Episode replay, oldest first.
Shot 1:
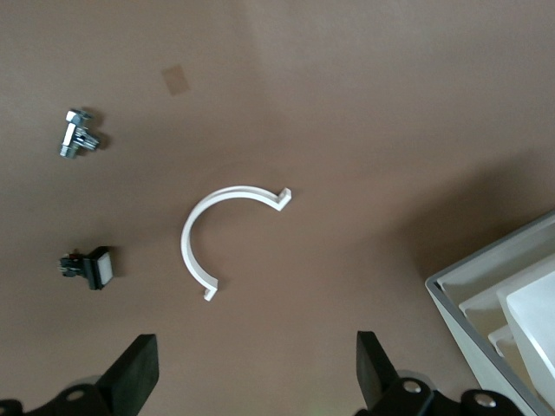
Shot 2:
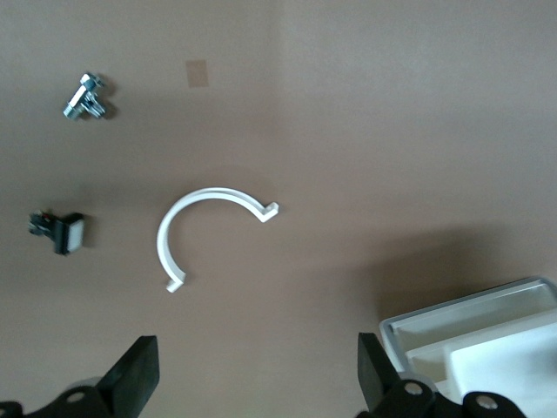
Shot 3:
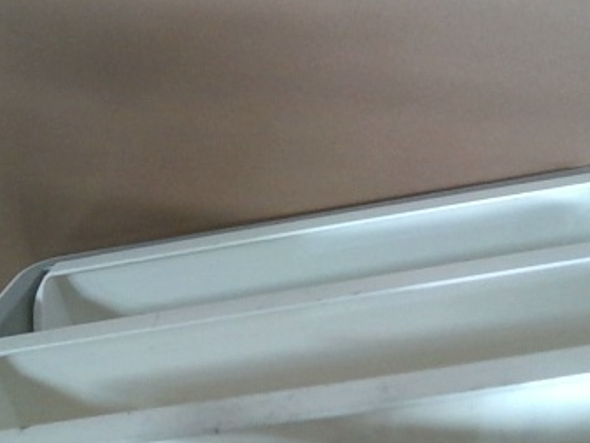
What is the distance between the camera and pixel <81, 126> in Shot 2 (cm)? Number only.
40.6
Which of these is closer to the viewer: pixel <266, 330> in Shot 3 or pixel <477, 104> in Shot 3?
pixel <266, 330> in Shot 3
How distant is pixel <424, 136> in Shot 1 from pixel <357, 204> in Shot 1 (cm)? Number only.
12.5
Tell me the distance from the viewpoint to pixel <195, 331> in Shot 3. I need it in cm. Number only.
24.7
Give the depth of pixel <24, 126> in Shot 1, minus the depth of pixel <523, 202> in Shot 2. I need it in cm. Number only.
-10.8
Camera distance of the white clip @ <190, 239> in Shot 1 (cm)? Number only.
46.3
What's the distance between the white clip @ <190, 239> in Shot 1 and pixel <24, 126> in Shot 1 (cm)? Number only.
23.4
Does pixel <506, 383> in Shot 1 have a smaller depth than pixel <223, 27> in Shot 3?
no
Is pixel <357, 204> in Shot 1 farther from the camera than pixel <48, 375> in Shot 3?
yes
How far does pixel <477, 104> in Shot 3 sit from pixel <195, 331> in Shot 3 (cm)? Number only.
15.3
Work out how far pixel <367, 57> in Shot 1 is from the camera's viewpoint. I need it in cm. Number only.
39.8
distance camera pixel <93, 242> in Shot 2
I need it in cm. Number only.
46.4
